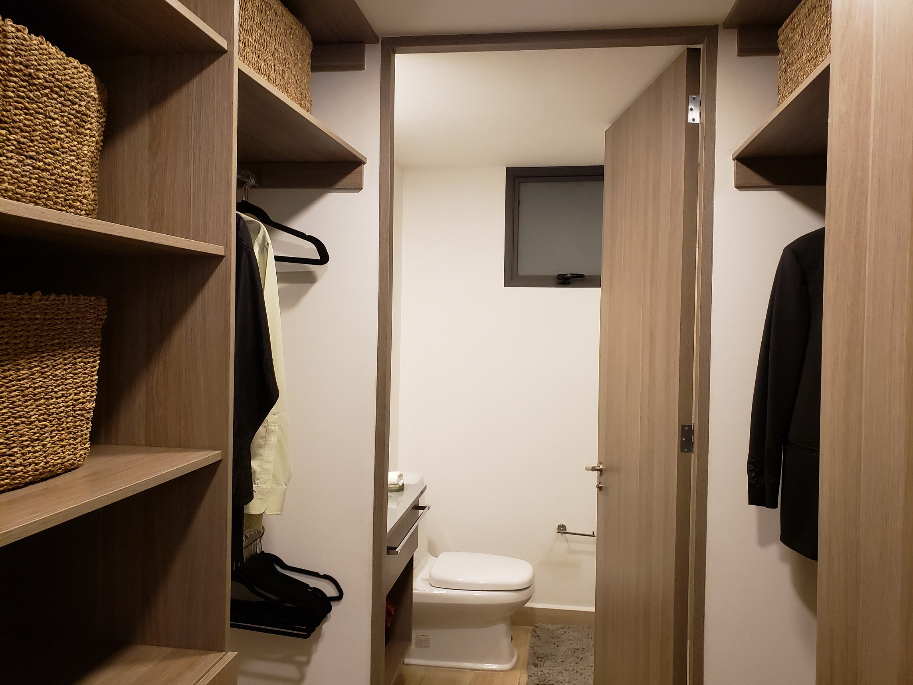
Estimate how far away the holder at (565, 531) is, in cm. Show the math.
Endpoints: (556, 527), (596, 536)
Physical size ≈ 20.3 cm
Size in the image = sqrt((596 - 556)^2 + (536 - 527)^2) = 41 px
Focal length ≈ 690 px
Distance from the camera = focal length * physical size / size in the image = 690 * 20.3 / 41 = 341.6 cm
